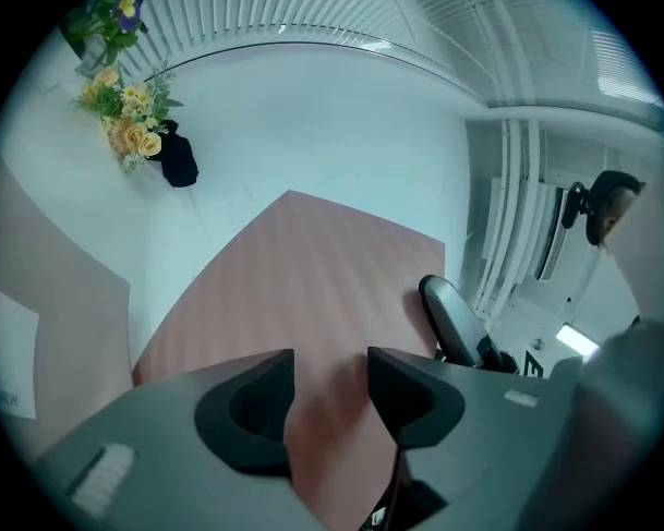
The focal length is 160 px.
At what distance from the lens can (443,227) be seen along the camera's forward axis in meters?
1.128

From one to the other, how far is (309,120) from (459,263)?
6.105 ft

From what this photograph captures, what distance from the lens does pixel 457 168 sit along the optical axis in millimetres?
979

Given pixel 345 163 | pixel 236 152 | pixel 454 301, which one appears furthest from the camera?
pixel 345 163

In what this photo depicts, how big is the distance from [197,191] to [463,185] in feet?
5.791

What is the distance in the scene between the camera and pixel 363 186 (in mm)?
716

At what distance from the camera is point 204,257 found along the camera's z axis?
43.9 centimetres

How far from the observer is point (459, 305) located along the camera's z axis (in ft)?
0.369

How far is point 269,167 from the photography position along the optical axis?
20.68 inches

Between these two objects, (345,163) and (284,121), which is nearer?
(284,121)

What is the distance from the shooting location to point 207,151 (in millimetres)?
410

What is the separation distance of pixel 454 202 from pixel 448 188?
159 millimetres

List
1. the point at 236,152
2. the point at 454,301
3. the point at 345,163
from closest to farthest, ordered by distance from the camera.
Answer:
1. the point at 454,301
2. the point at 236,152
3. the point at 345,163

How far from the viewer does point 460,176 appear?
103.1 centimetres

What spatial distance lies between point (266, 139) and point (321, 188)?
278mm

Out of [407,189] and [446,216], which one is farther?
[446,216]

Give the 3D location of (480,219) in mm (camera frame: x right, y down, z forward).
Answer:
(1702, -536, 1465)

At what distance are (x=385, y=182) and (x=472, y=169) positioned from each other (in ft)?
3.798

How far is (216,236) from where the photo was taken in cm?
53.0

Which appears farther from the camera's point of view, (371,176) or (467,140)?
(467,140)

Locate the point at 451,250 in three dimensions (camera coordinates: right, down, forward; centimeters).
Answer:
(111.4, -14.6, 132.0)

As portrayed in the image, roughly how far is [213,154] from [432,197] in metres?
1.197

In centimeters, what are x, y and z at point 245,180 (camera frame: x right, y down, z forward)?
(-30.5, -30.1, 50.9)
